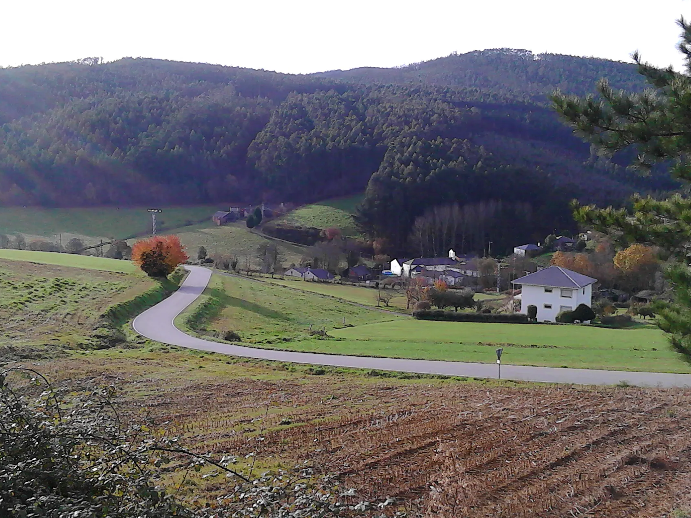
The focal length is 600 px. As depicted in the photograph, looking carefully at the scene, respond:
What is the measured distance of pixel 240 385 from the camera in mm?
14617

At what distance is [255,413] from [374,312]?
36362 millimetres

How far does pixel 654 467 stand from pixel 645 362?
1512 centimetres

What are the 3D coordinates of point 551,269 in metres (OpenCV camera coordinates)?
(16.35, 0.80, 47.76)

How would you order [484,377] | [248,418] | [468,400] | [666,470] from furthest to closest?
[484,377], [468,400], [248,418], [666,470]

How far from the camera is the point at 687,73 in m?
7.40

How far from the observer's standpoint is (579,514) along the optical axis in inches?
268

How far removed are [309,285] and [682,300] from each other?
183ft

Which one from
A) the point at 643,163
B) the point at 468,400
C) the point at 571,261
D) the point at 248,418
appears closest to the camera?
the point at 643,163

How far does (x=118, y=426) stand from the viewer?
461 centimetres

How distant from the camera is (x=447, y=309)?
4642 cm

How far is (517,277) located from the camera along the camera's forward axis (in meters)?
67.5

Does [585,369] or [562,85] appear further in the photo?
[585,369]

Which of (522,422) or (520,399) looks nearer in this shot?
(522,422)

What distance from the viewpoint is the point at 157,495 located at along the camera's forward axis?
3.65 m

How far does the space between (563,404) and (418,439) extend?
462 cm

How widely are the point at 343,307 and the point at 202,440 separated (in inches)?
1486

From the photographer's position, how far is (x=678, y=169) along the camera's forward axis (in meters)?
6.53

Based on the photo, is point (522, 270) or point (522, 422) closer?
point (522, 422)

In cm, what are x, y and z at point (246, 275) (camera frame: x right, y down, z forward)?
(-1028, 169, 6174)

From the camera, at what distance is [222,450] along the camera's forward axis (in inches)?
324

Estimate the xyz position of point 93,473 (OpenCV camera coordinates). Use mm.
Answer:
(-1722, 1468, 4056)

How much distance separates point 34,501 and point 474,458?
21.0 feet
